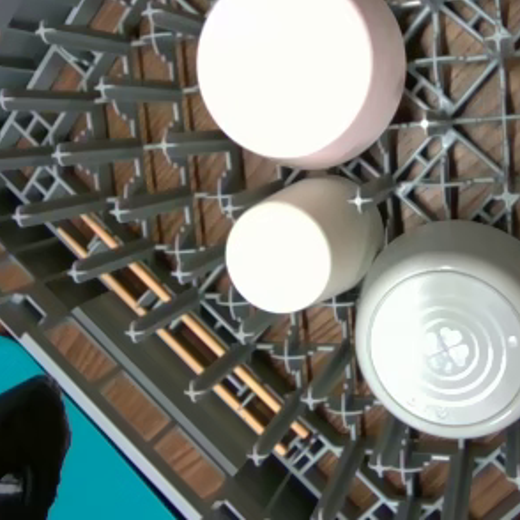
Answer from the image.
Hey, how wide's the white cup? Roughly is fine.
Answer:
2 in
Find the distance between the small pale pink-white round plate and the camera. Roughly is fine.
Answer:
12 in
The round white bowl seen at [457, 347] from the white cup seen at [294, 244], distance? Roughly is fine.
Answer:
4 in
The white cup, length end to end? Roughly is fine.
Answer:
3 in
